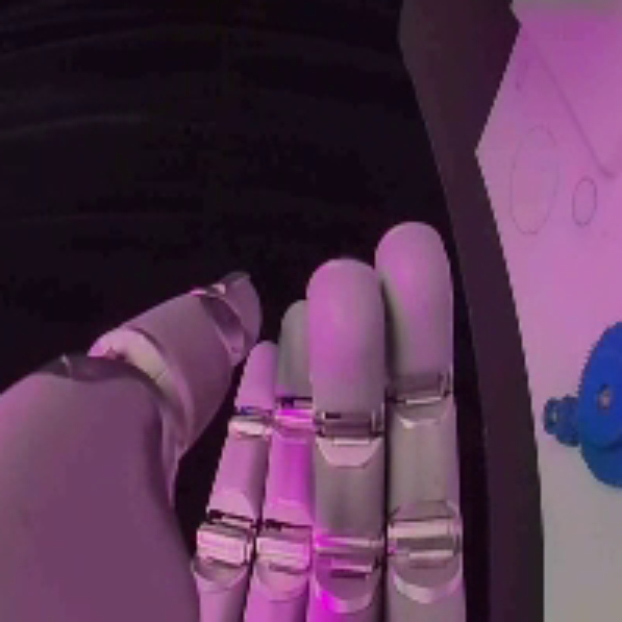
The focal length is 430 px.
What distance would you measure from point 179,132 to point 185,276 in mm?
346

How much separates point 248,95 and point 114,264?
49.6cm

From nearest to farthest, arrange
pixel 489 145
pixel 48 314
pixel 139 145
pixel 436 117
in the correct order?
pixel 489 145, pixel 436 117, pixel 48 314, pixel 139 145

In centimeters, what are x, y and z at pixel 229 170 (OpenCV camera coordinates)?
(-15.7, -23.9, 88.5)

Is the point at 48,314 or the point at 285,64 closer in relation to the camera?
the point at 48,314

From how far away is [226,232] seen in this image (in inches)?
31.63

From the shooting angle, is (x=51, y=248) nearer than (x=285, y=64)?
Yes

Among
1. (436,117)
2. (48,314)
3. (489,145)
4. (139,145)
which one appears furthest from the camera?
(139,145)

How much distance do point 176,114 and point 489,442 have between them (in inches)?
35.29

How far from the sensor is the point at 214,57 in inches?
42.22

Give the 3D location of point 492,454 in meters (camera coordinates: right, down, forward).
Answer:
(0.147, 0.080, 0.325)

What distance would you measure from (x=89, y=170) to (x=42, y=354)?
0.39 m

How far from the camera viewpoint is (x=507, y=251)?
12.90 inches

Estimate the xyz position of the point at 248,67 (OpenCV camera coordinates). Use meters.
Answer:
(-0.126, -0.505, 1.062)

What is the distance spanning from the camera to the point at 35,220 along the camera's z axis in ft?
2.53

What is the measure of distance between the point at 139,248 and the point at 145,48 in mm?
607

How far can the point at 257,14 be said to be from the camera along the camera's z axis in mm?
1138

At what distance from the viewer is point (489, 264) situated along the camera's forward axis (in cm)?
36.4

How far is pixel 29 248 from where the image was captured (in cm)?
73.5

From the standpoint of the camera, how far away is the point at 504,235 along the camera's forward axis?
0.33 metres

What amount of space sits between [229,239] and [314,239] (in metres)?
0.16

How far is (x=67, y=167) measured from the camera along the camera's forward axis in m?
0.86

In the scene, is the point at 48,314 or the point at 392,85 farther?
the point at 392,85
